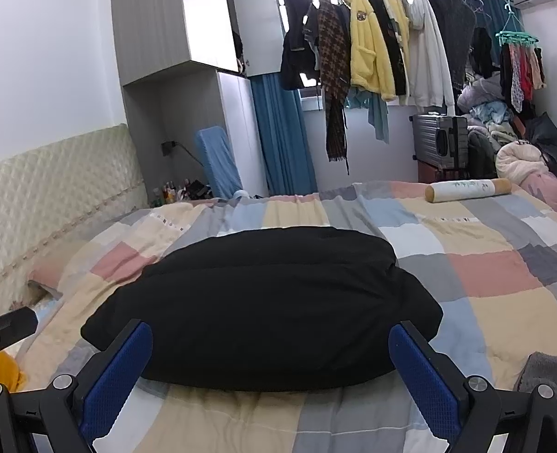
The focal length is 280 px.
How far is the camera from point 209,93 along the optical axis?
156.6 centimetres

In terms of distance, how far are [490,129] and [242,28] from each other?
2087mm

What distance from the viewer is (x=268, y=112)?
224.5 cm

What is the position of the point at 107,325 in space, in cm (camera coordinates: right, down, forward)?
(-27.4, 15.7, 37.3)

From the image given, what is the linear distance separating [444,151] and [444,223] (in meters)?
1.310

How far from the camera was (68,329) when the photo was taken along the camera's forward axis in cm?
52.3

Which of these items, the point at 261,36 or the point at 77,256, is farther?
the point at 261,36

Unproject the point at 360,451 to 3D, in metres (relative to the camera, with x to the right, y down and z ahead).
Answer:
(0.107, 0.279, 0.260)

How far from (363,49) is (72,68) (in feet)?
4.874

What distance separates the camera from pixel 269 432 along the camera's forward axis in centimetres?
31.0

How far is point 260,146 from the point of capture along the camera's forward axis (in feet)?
7.579

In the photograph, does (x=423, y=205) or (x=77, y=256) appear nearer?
(x=77, y=256)

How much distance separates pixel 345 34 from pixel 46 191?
156.7 cm

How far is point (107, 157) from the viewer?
1150mm

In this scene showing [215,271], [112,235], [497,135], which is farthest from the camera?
[497,135]

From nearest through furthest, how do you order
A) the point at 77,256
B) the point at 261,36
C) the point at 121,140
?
the point at 77,256 < the point at 121,140 < the point at 261,36

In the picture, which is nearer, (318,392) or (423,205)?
(318,392)

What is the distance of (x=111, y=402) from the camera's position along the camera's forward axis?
6.7 centimetres

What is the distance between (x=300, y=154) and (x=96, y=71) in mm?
1725

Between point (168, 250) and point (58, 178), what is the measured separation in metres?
0.581

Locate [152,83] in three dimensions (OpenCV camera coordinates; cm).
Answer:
(-76.1, -88.8, 145.7)

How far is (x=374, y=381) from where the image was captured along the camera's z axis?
1.173ft

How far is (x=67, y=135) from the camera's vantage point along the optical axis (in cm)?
101.3
